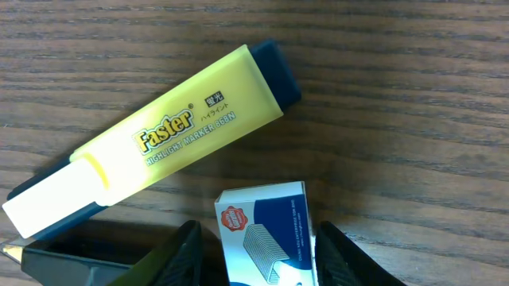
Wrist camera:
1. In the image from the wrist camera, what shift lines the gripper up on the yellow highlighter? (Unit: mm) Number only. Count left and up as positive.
(31, 37)
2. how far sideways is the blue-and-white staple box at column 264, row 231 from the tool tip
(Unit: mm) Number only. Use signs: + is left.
-4
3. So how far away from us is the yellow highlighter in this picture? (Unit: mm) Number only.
85
